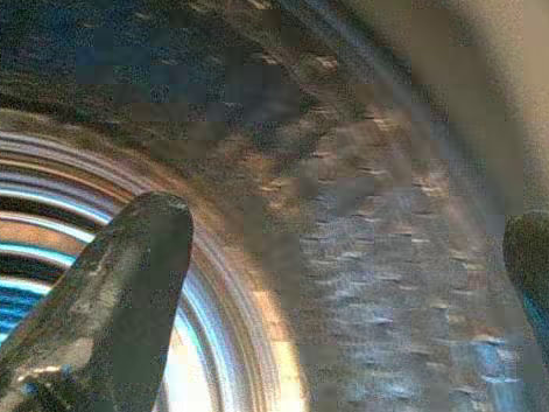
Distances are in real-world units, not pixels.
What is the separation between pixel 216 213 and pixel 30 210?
0.197 m

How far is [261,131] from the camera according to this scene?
0.424 m

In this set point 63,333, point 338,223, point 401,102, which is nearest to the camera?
point 63,333

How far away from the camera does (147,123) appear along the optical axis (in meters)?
0.466

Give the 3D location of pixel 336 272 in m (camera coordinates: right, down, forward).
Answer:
(0.059, 0.063, 0.453)

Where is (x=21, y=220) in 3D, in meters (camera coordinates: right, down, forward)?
(-0.266, 0.014, 0.518)

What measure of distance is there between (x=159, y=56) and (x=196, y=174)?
0.451 feet

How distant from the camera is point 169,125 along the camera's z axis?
45.9 cm

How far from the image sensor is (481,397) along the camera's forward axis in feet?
0.994

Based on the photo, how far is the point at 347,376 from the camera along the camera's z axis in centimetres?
45.9

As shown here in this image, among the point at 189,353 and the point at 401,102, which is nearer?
the point at 401,102

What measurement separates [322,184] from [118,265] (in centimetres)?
35.8

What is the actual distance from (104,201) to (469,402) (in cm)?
39.3

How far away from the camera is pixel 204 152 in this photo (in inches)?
18.57

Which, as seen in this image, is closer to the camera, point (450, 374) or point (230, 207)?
point (450, 374)

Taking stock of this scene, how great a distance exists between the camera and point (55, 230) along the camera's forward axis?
0.522 metres

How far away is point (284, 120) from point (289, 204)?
8.9 centimetres

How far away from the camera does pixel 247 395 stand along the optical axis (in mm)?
522

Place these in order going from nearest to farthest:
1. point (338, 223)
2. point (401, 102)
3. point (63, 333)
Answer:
point (63, 333), point (401, 102), point (338, 223)

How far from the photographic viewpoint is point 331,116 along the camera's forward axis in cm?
37.5

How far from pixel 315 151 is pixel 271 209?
93 mm

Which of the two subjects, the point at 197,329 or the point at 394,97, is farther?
the point at 197,329

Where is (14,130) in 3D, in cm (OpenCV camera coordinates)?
(-25.6, -7.5, 47.9)
